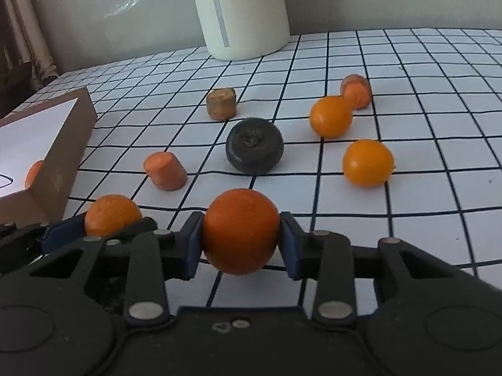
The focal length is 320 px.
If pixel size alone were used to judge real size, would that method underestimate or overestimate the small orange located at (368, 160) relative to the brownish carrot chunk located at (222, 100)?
Overestimate
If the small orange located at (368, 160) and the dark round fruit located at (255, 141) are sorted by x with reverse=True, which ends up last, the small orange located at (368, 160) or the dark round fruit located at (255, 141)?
The dark round fruit
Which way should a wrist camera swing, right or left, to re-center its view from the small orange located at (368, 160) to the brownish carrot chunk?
Left
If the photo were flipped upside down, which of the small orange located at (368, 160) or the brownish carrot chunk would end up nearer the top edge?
The small orange
